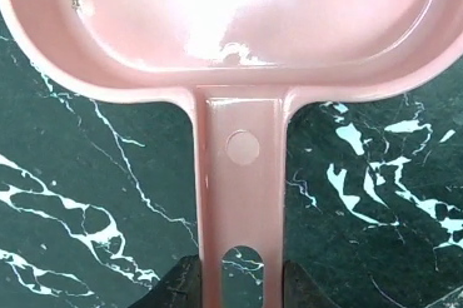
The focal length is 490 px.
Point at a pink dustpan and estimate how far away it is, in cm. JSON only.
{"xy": [239, 15], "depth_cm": 16.0}
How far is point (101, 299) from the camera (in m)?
0.258
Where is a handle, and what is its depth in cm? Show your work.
Position in the image: (239, 133)
Opposite edges: (199, 231), (283, 233)
Size in the image = sqrt((283 - 199)**2 + (233 - 231)**2) = 84 px
True size ~ 2.4 cm
Depth = focal length * true size / size in the image = 490 * 2.4 / 84 = 14.0 cm
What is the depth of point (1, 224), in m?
0.241
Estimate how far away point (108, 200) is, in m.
0.224
